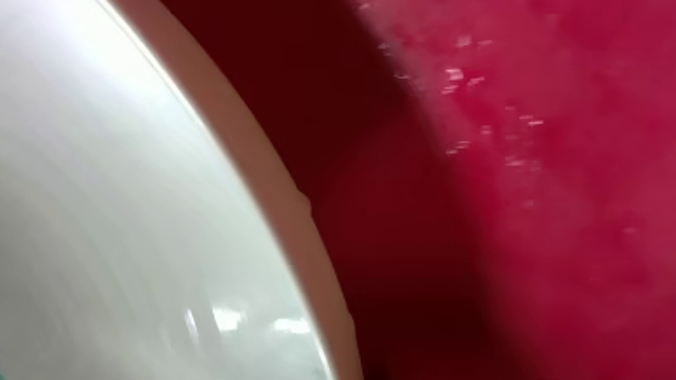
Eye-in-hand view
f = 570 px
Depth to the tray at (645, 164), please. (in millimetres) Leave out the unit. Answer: 65
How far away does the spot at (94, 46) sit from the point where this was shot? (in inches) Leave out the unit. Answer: 3.6
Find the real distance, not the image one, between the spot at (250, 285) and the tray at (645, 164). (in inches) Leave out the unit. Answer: 2.4
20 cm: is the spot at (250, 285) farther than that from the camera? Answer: no
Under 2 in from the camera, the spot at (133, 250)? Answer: no
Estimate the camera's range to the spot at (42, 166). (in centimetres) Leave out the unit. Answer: 10.7
